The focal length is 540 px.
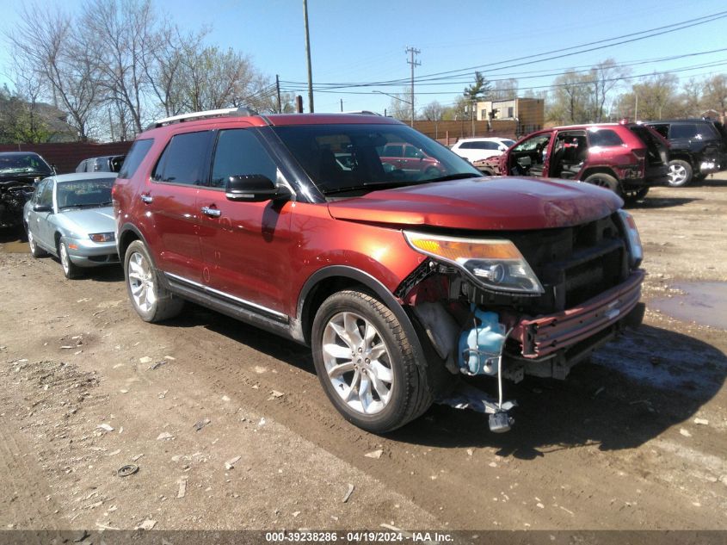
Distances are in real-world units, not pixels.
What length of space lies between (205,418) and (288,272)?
3.76ft

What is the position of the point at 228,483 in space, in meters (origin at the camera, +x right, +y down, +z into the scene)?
(-0.74, 1.15, 2.95)

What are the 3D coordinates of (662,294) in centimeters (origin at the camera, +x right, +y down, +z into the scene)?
(322, 24, 584)

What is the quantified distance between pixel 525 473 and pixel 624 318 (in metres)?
1.17

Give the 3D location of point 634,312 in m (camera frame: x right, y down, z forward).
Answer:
(1.73, 0.25, 3.45)

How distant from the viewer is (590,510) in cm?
258

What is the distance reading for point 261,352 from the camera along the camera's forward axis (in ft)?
15.7

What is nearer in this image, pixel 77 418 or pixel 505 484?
pixel 505 484

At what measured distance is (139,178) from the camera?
5.43 metres

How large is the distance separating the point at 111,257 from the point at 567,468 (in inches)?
271

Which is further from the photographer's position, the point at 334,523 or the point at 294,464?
the point at 294,464

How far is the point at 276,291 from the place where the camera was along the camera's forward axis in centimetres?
378

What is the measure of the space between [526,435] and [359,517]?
120 cm

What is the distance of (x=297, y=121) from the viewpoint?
13.4 feet

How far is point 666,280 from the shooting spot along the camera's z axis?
6.38 m

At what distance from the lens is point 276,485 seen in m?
2.92

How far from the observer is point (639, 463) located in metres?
2.93

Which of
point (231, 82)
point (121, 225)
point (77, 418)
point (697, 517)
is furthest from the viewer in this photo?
point (231, 82)

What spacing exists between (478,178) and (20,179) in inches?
494

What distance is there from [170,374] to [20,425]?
1078mm

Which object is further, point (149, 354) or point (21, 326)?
point (21, 326)

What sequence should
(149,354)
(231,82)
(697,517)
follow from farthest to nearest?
(231,82)
(149,354)
(697,517)

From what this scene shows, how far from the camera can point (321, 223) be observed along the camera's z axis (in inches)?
132
